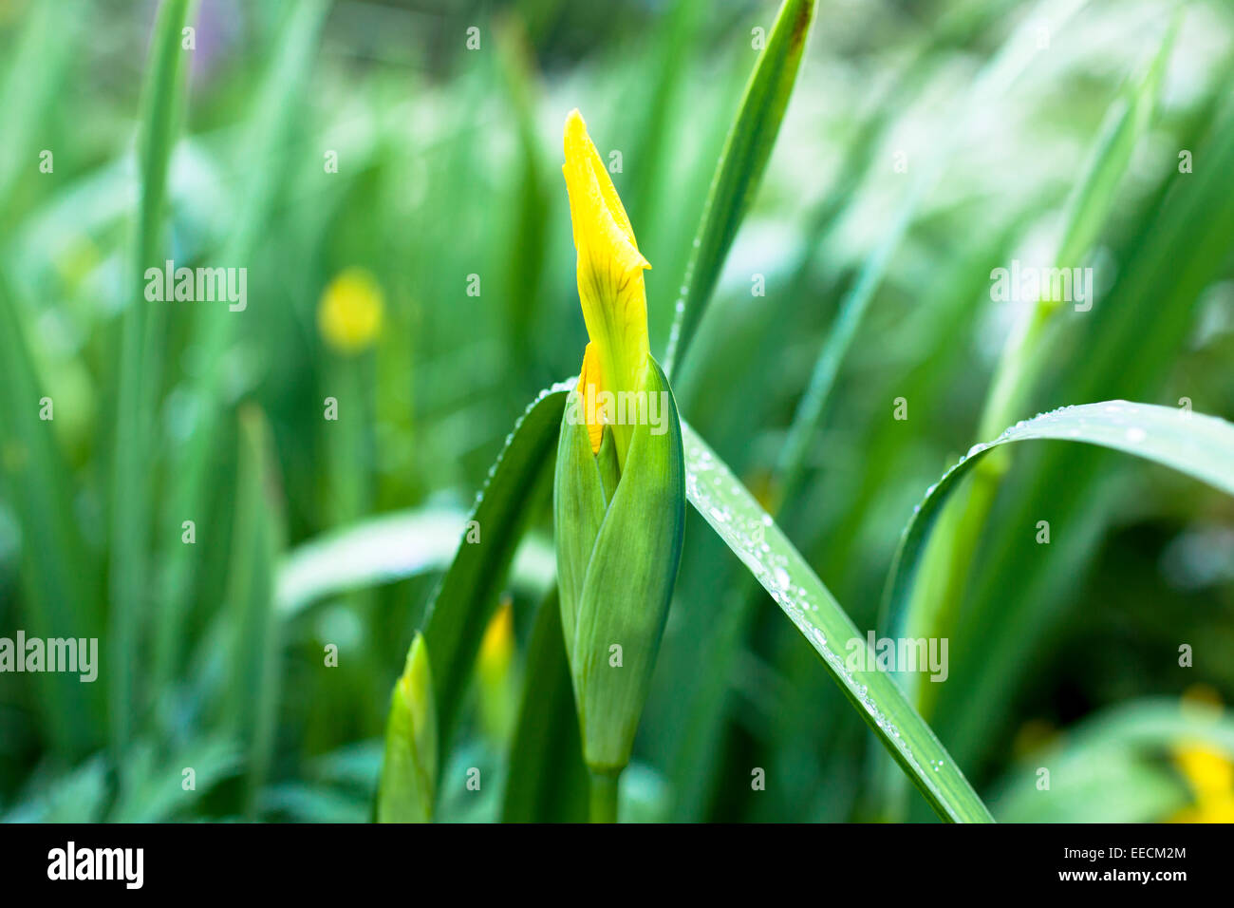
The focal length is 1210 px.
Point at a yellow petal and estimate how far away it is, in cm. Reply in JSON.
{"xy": [606, 275], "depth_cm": 17.3}
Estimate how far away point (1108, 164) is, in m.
0.248
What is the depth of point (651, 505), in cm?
17.9
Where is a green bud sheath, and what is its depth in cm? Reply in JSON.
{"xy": [617, 568], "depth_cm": 18.2}
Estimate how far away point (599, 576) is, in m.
0.183
